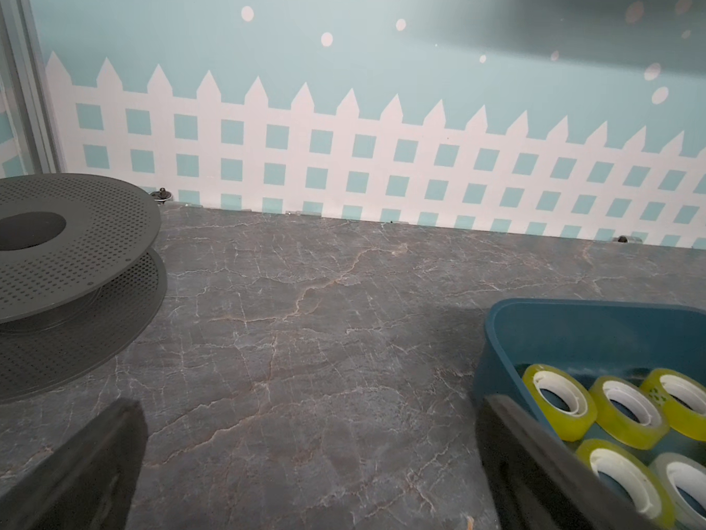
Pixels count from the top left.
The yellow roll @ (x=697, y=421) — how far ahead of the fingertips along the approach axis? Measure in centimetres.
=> The fingertips would draw even with the yellow roll @ (x=697, y=421) after a forward move of 11.1 cm.
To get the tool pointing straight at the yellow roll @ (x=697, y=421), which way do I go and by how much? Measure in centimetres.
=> The sideways and vertical offset from the gripper's axis to the yellow roll @ (x=697, y=421) is 30.2 cm right and 16.0 cm down.
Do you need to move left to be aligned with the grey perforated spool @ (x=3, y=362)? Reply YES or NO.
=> YES
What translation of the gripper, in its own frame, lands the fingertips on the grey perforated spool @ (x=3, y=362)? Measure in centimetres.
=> In the gripper frame, the offset from the fingertips to the grey perforated spool @ (x=3, y=362) is 21.6 cm left, 11.0 cm down and 11.9 cm forward.
